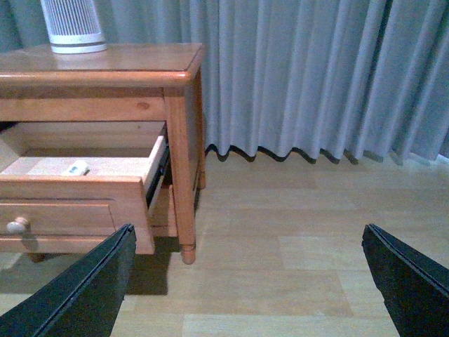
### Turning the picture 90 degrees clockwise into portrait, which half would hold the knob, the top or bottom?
Top

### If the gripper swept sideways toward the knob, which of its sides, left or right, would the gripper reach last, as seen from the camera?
Left

